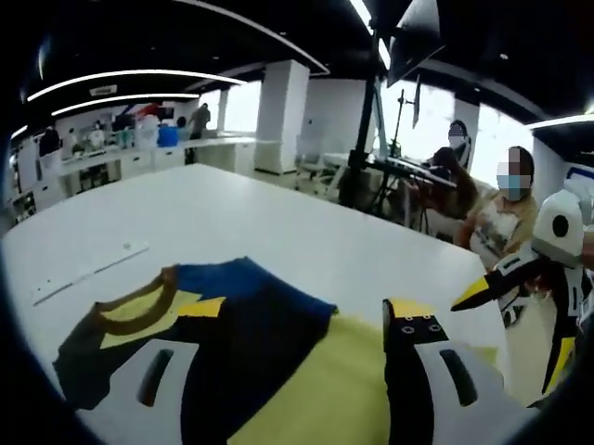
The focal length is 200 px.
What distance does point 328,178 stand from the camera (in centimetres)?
248.4

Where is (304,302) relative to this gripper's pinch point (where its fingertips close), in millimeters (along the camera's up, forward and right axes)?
(-42, 78, 2)

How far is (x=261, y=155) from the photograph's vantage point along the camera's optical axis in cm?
385.5

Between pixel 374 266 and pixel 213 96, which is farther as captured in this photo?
pixel 213 96

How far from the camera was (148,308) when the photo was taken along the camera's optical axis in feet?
0.48

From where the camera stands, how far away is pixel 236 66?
3625 mm

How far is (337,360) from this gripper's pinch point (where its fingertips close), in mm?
91

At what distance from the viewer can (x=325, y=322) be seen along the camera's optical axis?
0.18 meters

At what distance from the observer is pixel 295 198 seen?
549 millimetres

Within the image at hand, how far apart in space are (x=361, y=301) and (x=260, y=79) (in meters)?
5.54

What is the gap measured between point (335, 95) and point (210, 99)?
3.91 m

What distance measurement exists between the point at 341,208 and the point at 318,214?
3.63 inches

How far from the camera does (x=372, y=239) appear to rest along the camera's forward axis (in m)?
0.38

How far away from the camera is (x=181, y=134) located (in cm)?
278.7

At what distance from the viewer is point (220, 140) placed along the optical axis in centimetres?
275.0

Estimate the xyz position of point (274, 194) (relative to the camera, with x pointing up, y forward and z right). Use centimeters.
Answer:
(7.0, 56.4, -9.1)

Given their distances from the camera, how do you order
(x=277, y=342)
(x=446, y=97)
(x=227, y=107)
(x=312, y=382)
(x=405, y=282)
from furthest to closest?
(x=227, y=107) > (x=446, y=97) > (x=405, y=282) > (x=277, y=342) > (x=312, y=382)

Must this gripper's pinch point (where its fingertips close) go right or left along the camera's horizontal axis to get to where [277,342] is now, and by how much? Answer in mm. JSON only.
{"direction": "left", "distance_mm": 23}

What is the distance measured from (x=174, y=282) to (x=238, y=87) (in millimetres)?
5977

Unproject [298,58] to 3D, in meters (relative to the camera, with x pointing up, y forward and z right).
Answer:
(3.493, 3.273, -0.157)

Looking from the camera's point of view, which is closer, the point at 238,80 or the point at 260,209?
the point at 260,209

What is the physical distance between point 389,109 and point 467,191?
3.28m

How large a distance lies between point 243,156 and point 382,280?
111.14 inches

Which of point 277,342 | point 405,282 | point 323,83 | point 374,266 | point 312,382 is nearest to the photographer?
point 312,382

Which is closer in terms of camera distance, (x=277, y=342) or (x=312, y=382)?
(x=312, y=382)

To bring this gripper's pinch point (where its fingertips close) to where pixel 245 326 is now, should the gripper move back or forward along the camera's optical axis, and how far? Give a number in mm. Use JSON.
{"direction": "forward", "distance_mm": 41}

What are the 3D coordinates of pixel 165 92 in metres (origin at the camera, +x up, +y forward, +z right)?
(3.911, 3.986, -4.338)
